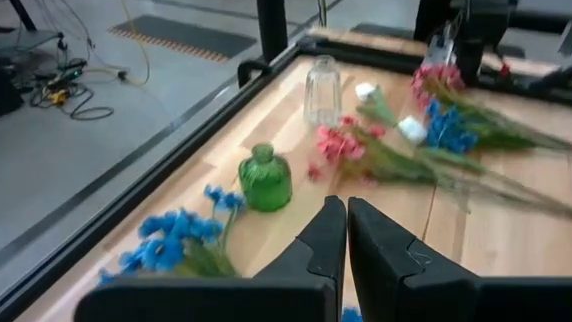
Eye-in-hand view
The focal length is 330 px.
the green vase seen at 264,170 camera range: 15.7 in.
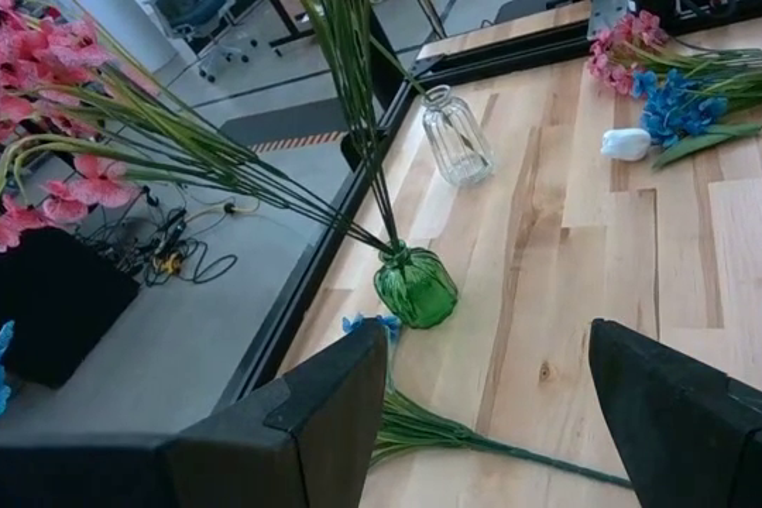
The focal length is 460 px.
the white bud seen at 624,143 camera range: 18.2 in.
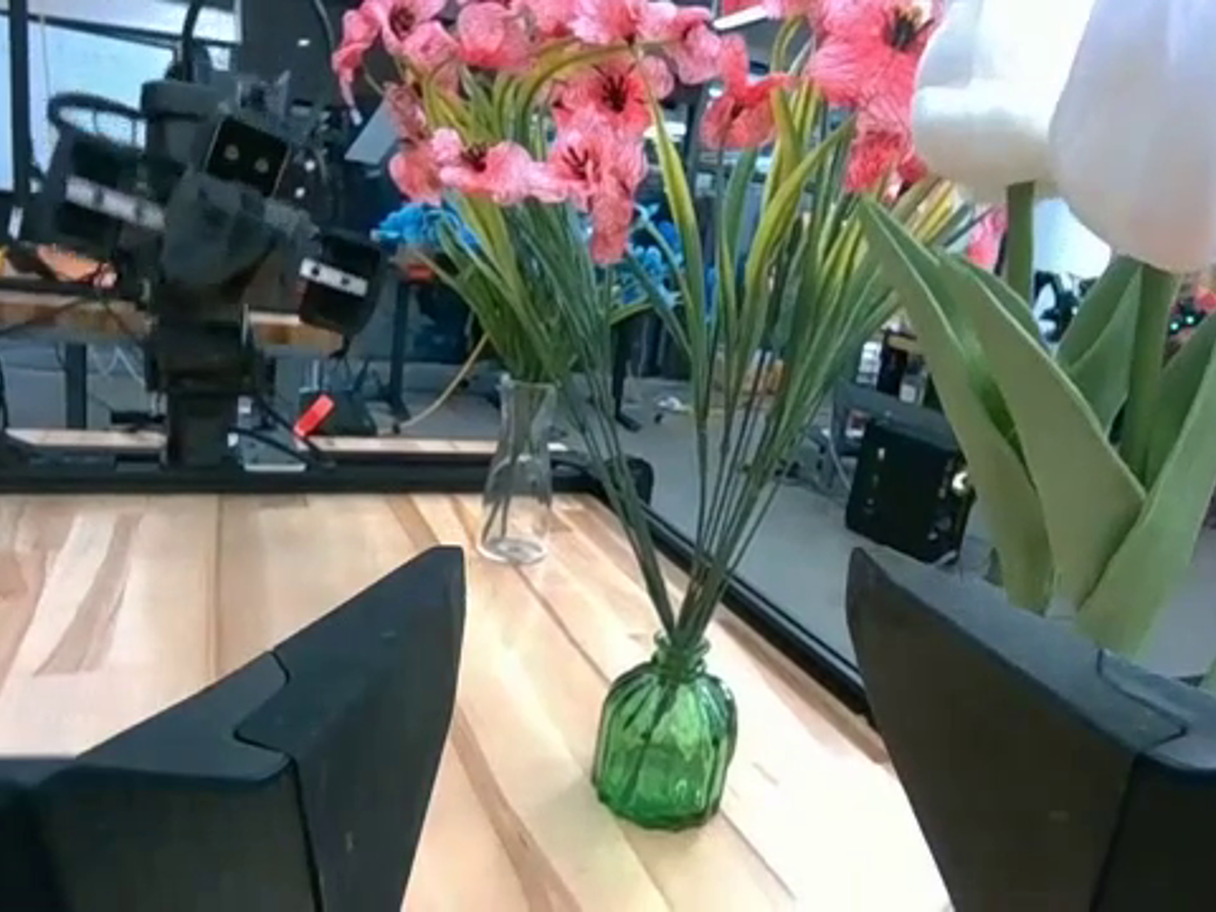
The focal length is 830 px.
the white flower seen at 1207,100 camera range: 3.9 in.
